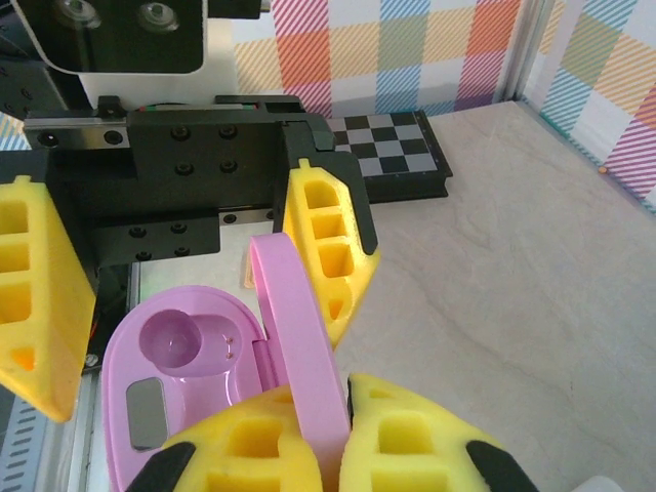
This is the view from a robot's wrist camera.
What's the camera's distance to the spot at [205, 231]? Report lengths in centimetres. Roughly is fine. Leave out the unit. 16
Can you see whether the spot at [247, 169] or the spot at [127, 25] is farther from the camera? spot at [247, 169]
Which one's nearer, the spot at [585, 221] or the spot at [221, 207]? spot at [221, 207]
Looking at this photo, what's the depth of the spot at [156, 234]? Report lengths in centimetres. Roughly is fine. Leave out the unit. 16
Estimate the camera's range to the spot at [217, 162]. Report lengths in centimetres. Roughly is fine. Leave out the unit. 15
